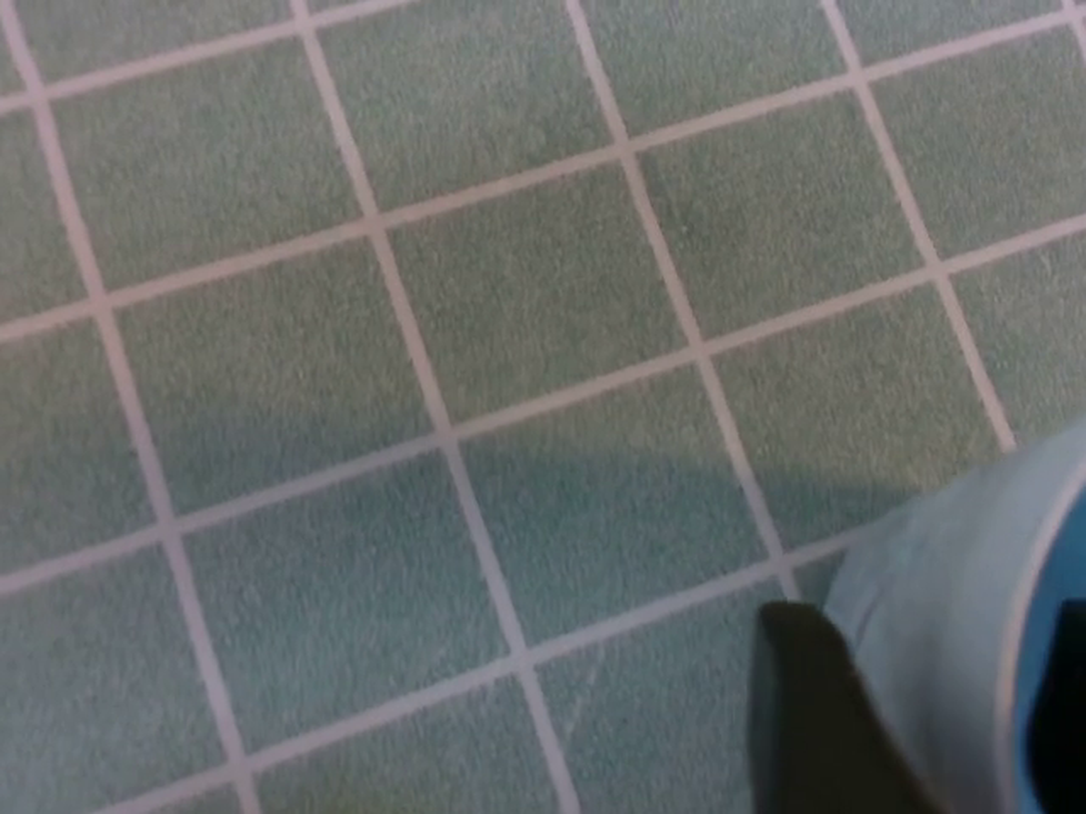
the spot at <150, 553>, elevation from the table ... 0 mm.
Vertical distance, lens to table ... 186 mm.
